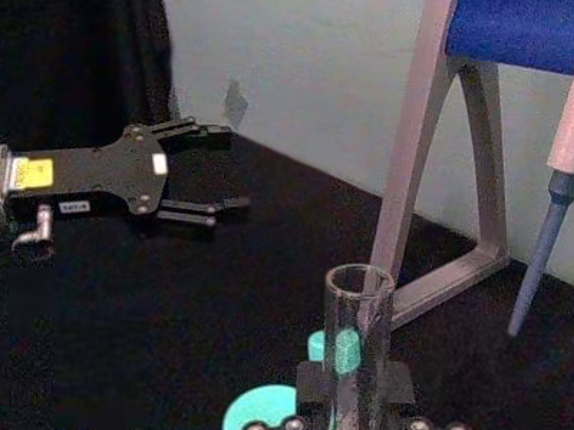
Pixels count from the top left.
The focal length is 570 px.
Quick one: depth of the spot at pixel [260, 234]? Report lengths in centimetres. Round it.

58 centimetres

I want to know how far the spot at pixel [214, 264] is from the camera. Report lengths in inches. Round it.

21 inches

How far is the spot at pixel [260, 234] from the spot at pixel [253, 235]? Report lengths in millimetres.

8 millimetres

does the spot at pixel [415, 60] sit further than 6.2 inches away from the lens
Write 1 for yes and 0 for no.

1

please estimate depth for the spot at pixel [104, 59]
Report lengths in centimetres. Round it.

100 centimetres

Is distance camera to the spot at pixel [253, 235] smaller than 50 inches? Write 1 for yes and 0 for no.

1

